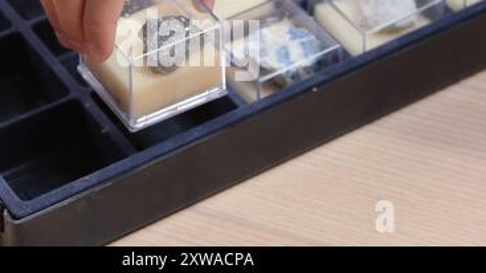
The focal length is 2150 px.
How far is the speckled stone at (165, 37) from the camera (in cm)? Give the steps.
Edge pixels: (165, 15), (165, 73)
Physical span ≈ 2.4 cm
Span in the image = 73 - 15 = 58 px
Depth = focal length × physical span / span in the image = 2150 × 2.4 / 58 = 89.0 cm
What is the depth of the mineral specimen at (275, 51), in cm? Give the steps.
Edge pixels: (234, 75), (321, 46)
Physical span ≈ 4.1 cm
Span in the image = √((321 - 234)² + (75 - 46)²) = 92 px
Depth = focal length × physical span / span in the image = 2150 × 4.1 / 92 = 95.8 cm
